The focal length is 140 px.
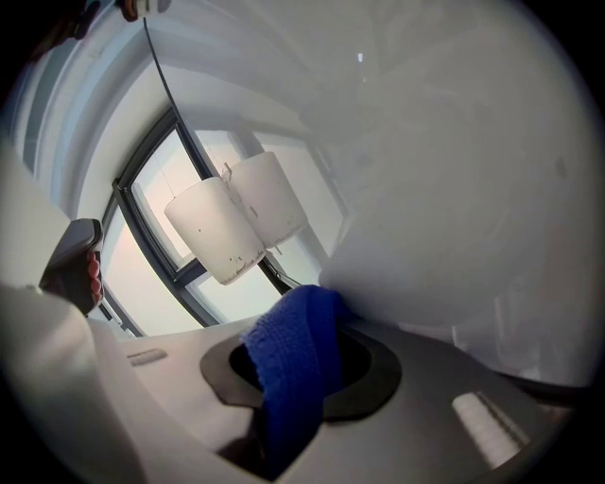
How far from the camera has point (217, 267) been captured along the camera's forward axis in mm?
130

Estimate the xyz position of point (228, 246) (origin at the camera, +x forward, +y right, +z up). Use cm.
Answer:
(13.1, -7.3, -0.7)

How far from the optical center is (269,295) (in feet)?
2.788

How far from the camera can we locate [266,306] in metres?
0.878

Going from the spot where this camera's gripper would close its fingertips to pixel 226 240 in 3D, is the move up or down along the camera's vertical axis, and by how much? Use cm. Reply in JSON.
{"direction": "up", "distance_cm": 5.2}

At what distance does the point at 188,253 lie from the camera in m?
0.801

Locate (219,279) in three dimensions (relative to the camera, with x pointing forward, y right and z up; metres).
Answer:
(0.135, -0.087, -0.042)

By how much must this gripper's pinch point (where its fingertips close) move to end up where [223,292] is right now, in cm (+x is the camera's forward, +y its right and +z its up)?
(71.9, -50.8, -29.4)

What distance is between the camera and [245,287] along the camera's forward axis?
2.694ft

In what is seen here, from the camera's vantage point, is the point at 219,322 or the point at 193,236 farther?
the point at 219,322

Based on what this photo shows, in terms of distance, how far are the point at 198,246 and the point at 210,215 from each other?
33mm

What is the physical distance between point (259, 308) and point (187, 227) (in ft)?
3.023

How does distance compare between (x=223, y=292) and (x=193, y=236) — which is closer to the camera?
(x=193, y=236)

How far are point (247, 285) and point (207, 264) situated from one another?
2.525ft

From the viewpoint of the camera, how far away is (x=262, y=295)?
2.777 feet

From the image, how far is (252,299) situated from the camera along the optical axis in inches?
33.50

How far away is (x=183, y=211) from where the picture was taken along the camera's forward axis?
4.25 inches

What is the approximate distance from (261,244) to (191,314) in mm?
1097

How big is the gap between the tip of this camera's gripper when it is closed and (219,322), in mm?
1170

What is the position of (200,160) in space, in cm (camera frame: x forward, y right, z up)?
(18.4, -16.4, 12.7)

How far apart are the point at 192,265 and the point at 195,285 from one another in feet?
0.529

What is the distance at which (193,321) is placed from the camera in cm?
83.9

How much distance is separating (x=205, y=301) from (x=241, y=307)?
0.886ft
